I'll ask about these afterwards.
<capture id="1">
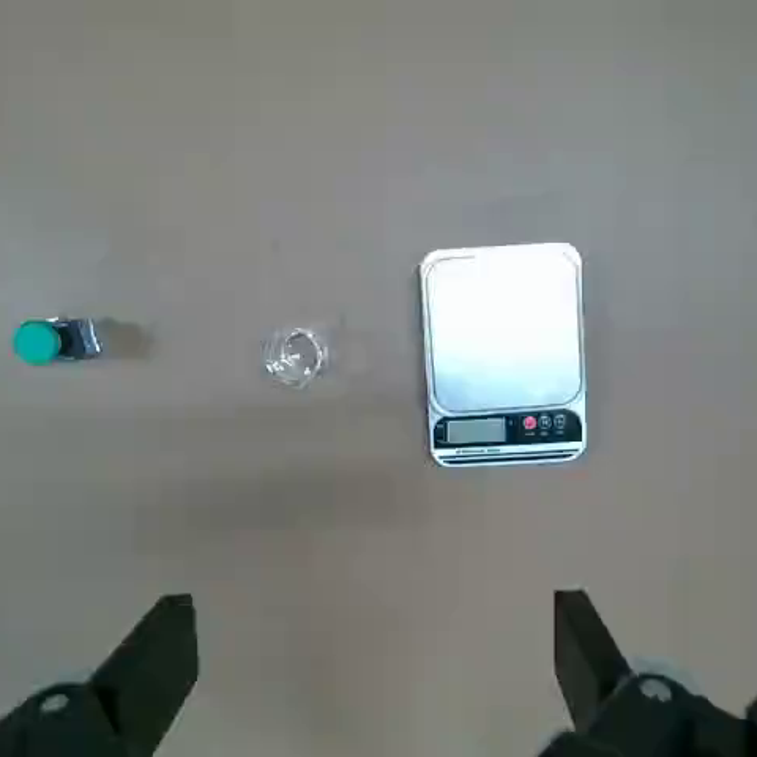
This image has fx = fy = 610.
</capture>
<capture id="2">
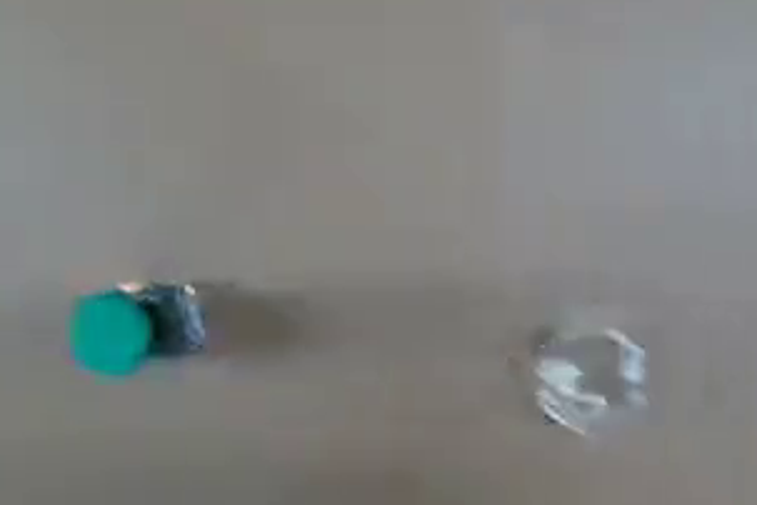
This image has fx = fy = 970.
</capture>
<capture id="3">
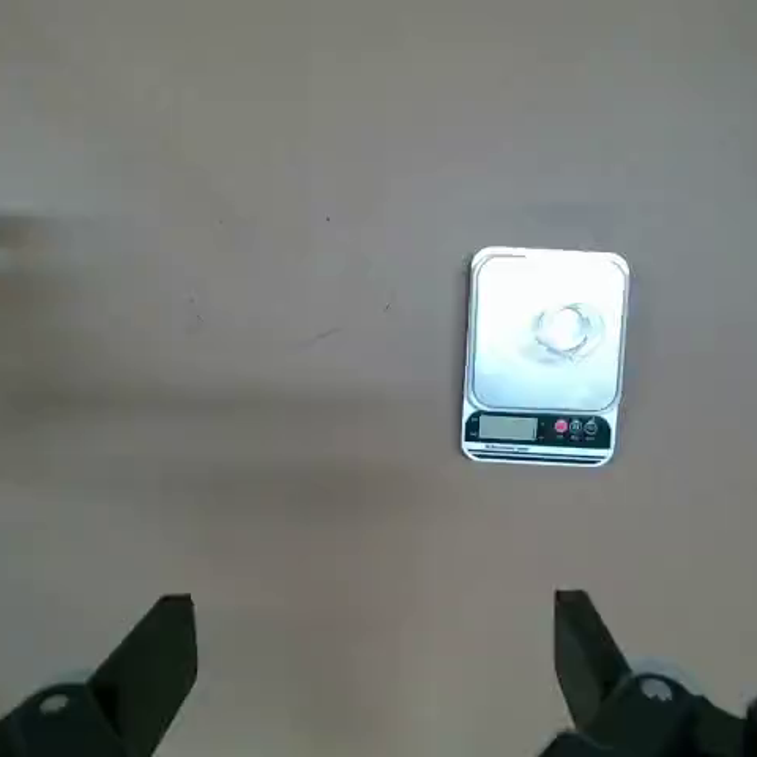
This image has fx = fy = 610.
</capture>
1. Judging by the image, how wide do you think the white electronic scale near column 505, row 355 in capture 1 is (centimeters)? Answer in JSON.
{"result_cm": 14.8}
